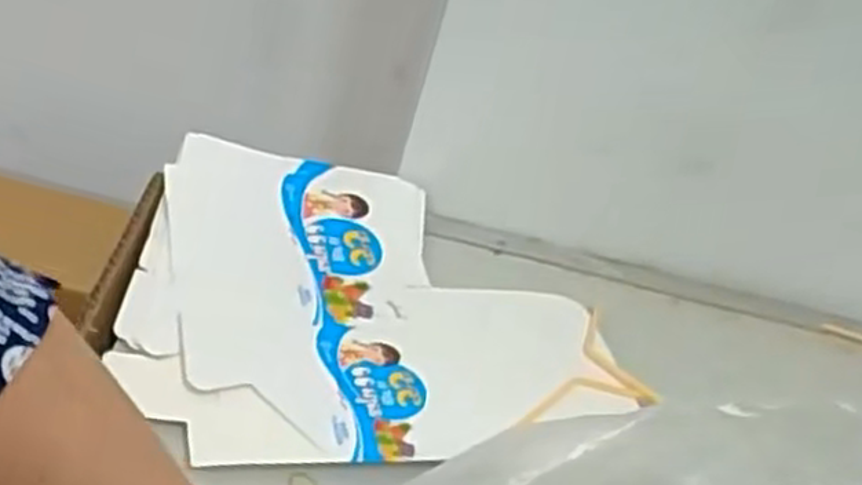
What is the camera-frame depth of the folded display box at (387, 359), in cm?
58.2
